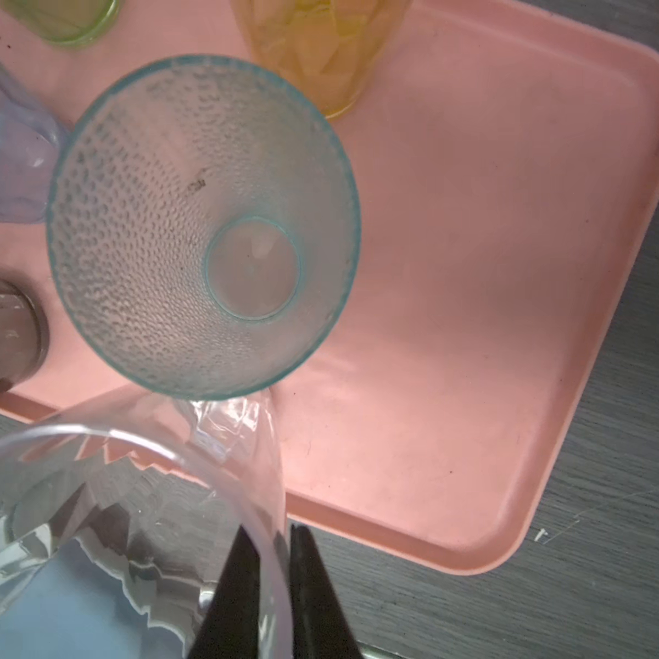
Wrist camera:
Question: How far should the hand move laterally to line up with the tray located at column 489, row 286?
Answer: Right by 11.7 cm.

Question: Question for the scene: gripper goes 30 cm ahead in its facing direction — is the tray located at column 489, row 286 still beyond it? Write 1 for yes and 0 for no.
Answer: 0

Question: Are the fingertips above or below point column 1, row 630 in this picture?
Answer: Above.

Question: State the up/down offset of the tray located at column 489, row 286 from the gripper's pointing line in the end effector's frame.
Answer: Up by 1.8 cm.

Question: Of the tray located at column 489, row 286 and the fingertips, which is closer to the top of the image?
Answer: The tray located at column 489, row 286.

